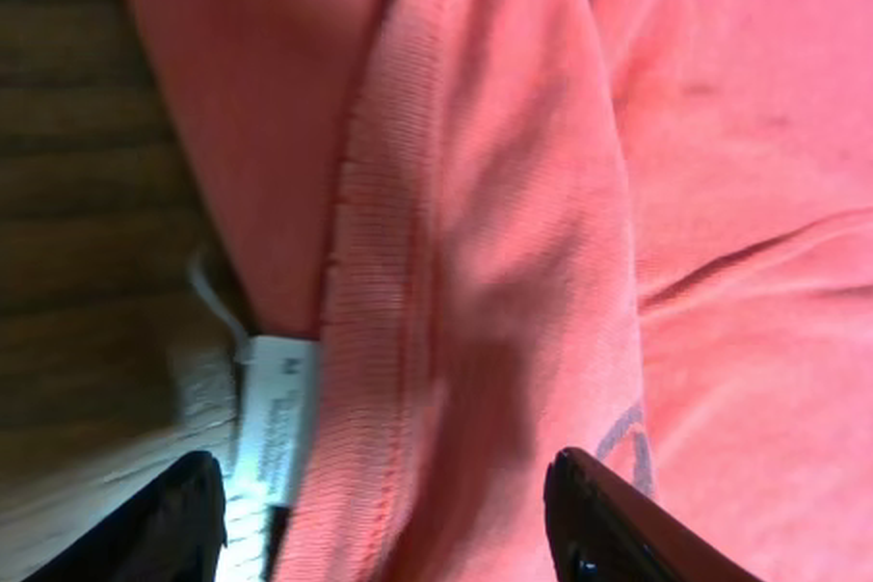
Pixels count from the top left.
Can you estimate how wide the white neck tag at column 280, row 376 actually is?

About 1.2 cm.

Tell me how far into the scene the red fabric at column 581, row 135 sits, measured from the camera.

About 12.2 cm.

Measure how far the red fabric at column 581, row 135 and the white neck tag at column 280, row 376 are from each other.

About 7.3 cm.

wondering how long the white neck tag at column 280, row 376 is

About 3.0 cm.

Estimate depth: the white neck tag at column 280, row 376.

About 10.9 cm.

